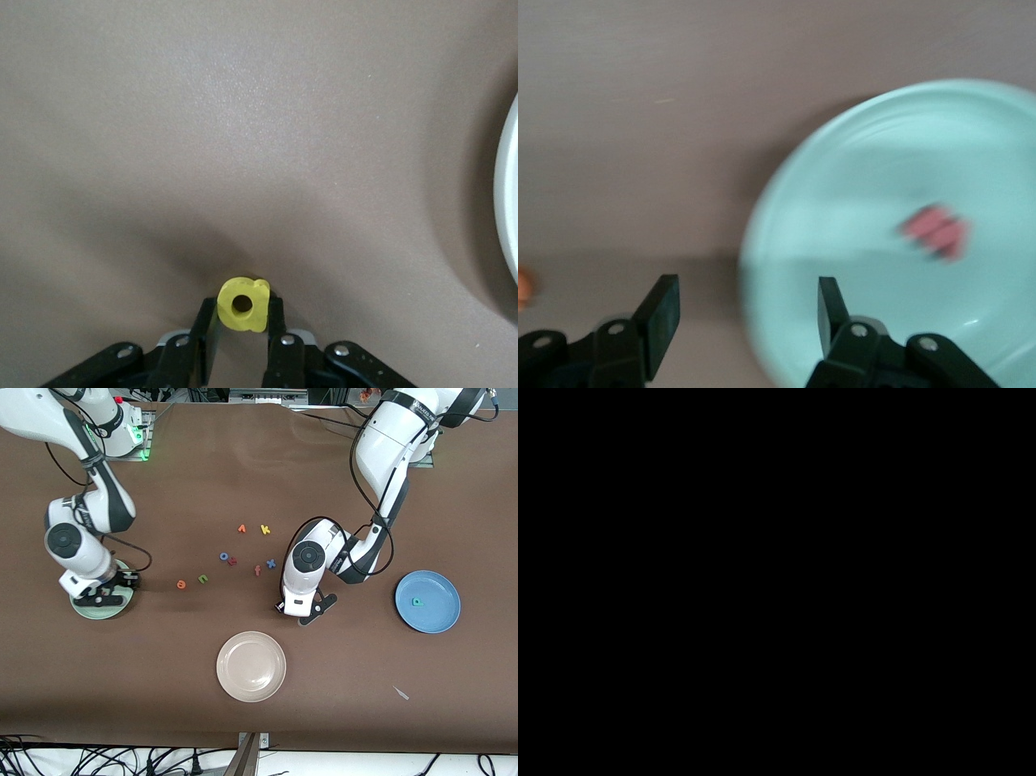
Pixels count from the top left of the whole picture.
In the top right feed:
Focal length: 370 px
[INFO] left/right shift for the pale mint-green round plate at x=849, y=217 (centimeters; count right as positive): +5.3
[INFO] the pale mint-green round plate at x=849, y=217 approach depth from the jaw tips (centimeters): 4.4
